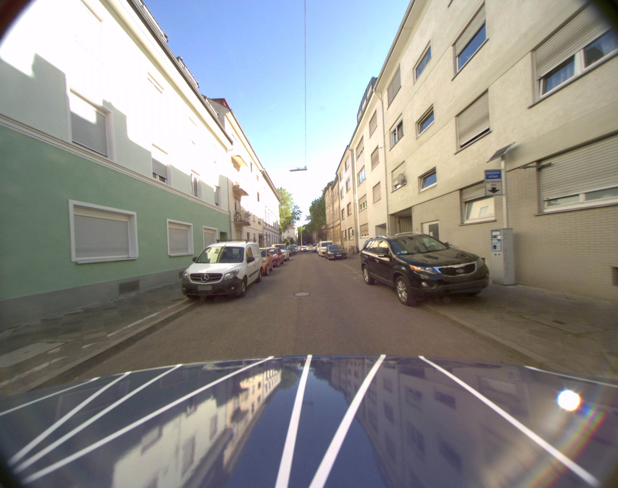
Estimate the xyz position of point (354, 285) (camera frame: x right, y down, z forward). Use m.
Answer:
(1.78, 1.56, 8.71)

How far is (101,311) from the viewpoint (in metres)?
6.00

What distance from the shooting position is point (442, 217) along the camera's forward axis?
368 inches

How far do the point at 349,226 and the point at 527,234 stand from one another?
2250 cm

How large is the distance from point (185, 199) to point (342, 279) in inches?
351

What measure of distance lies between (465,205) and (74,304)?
12.5 m

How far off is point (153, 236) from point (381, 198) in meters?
14.6

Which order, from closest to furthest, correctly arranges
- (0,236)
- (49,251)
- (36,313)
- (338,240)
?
(0,236) → (36,313) → (49,251) → (338,240)

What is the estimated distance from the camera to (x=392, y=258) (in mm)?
5844

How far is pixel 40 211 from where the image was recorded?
5.03m

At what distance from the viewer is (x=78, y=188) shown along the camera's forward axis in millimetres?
5896

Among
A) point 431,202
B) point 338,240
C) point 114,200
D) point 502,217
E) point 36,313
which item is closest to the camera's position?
point 36,313

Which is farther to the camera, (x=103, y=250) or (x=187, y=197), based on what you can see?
(x=187, y=197)

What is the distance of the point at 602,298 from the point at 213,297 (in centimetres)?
869

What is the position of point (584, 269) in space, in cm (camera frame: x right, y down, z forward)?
(586, 50, 465)

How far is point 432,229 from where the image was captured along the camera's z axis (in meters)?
11.8

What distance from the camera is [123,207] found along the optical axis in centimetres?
731

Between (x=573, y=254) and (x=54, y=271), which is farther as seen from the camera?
(x=54, y=271)

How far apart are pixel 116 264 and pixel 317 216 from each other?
57151 mm

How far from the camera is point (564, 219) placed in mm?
4896

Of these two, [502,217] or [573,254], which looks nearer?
[573,254]

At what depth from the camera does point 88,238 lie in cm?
627

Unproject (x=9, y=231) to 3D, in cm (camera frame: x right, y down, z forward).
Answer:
(-624, -30, 450)
